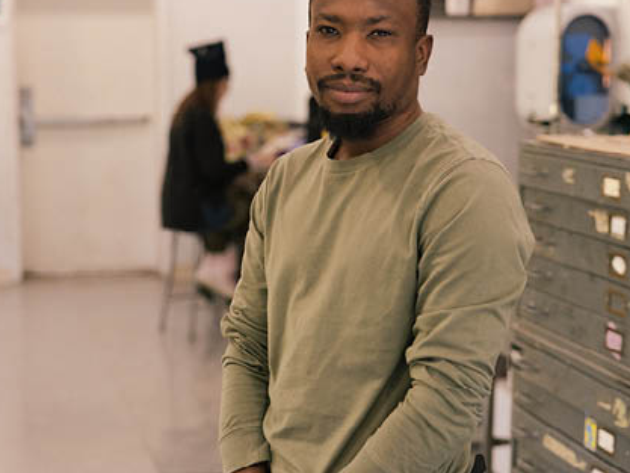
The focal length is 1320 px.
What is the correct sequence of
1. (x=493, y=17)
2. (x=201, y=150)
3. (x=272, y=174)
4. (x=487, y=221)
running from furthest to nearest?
(x=201, y=150) > (x=493, y=17) > (x=272, y=174) > (x=487, y=221)

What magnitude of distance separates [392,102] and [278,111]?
25.4 ft

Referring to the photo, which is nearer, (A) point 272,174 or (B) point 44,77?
(A) point 272,174

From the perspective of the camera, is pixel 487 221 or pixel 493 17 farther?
pixel 493 17

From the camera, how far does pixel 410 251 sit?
5.69 feet

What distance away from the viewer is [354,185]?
1824mm

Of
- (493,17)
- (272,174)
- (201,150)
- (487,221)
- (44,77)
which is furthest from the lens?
(44,77)

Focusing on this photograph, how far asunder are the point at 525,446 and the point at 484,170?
1876mm

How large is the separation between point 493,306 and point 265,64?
7869mm

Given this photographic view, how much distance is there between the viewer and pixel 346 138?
182cm

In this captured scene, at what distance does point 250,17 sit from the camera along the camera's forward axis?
9.33m

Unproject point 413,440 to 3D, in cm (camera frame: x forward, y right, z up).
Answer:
(171, 13, -26)

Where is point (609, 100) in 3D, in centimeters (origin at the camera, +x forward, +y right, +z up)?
(485, 107, 49)

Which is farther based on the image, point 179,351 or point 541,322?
point 179,351

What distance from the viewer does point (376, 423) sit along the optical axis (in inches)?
70.7

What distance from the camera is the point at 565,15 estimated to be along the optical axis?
505 centimetres

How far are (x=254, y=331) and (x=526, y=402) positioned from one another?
1.58 metres

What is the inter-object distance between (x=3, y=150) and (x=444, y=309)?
775 centimetres

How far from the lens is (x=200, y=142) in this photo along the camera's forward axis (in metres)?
7.09

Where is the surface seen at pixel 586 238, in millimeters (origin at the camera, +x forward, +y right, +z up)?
(3128, 639, -4)

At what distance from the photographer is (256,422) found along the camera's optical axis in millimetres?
1981

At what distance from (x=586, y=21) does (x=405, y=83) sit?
3.37 m

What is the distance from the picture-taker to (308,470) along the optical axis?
1.83 meters
